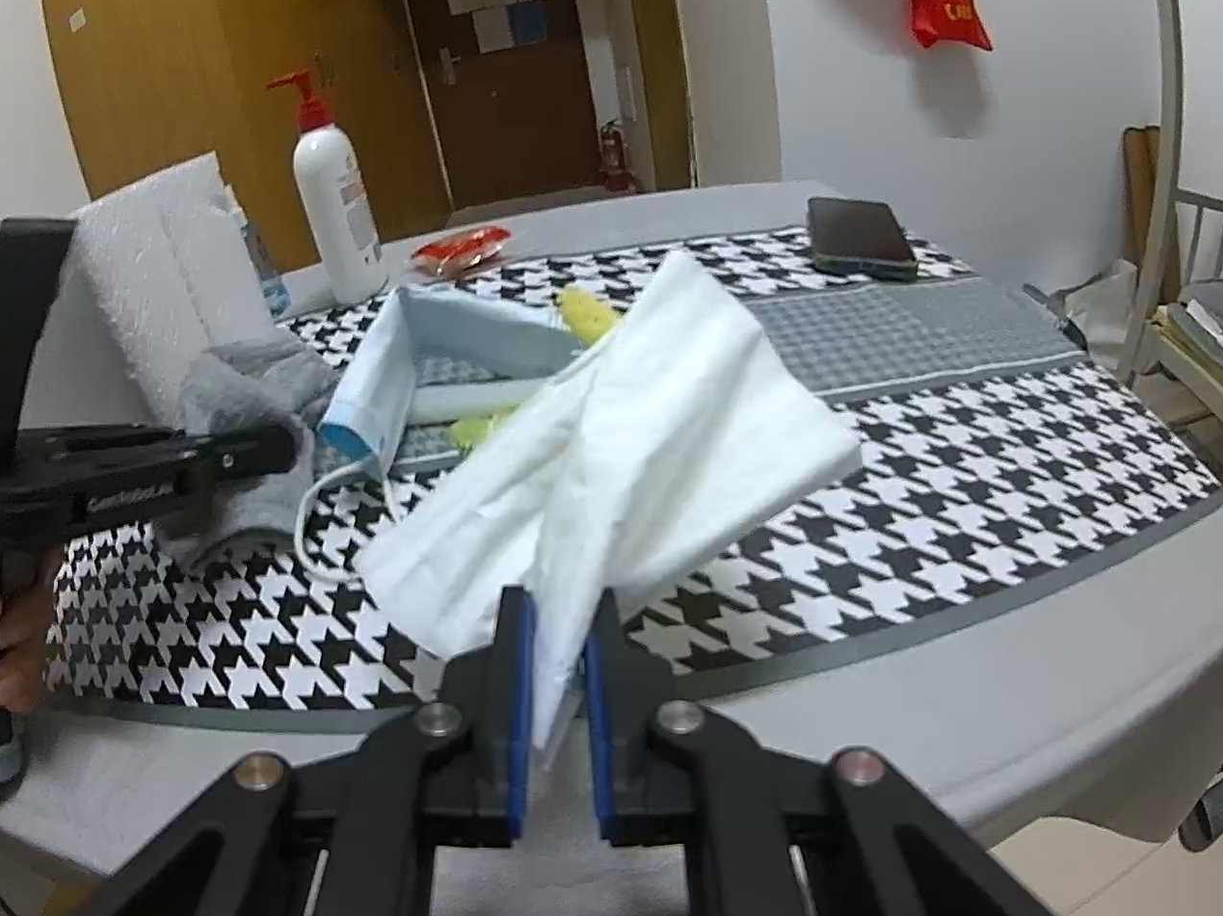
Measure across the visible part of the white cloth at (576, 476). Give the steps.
True size ≈ 5.2 cm
Edges: (515, 413), (677, 582)
Apparent size = √((677 - 515)² + (582 - 413)²) = 234 px
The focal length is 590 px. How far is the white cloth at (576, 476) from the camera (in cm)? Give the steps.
Distance from the camera = focal length · true size / apparent size = 590 · 5.2 / 234 = 13.1 cm
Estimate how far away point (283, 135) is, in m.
1.392
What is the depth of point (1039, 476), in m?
0.185
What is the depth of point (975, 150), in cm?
113.0
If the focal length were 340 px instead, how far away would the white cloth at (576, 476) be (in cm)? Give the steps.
Distance from the camera = focal length · true size / apparent size = 340 · 5.2 / 234 = 7.6 cm
